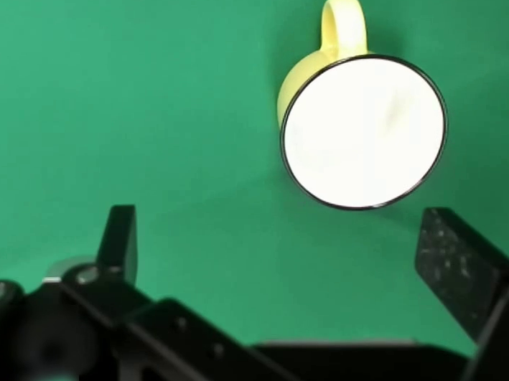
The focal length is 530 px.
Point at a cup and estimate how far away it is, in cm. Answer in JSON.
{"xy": [378, 156], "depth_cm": 33.6}
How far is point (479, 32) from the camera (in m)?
0.37
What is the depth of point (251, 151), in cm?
40.9
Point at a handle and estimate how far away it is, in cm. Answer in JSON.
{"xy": [343, 36], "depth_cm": 30.9}
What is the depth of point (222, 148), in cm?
41.0
